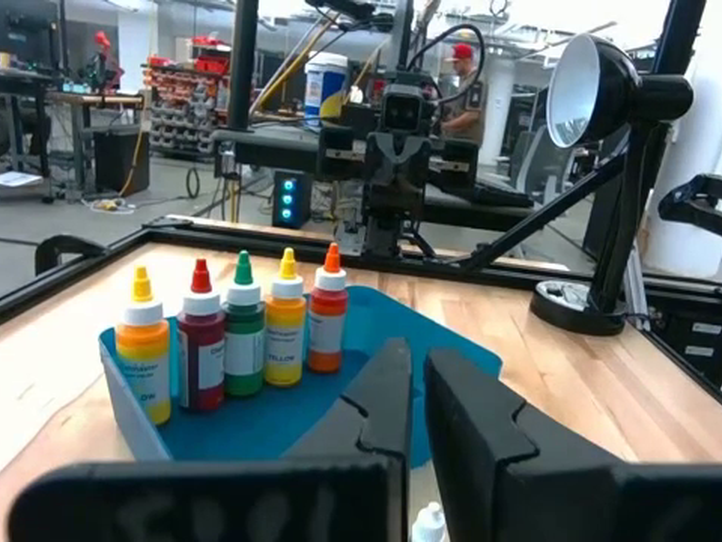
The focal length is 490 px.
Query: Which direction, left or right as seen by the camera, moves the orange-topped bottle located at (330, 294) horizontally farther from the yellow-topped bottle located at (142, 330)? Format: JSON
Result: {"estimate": "right"}
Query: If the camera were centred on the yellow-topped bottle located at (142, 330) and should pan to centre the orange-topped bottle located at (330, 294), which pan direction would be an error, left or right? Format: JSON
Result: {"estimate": "left"}
